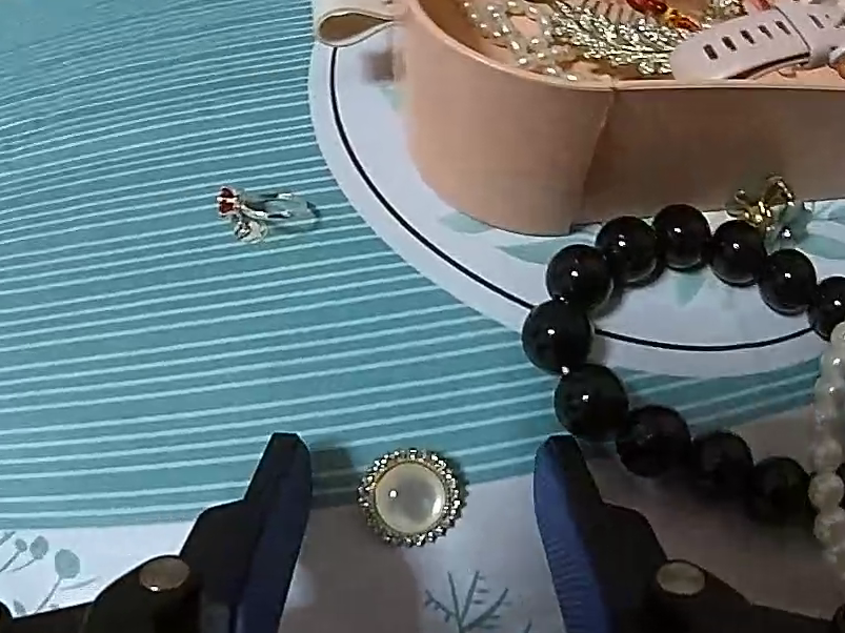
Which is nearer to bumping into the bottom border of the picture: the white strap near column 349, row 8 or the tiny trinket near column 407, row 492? the tiny trinket
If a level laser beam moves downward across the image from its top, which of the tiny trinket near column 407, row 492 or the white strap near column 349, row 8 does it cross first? the white strap
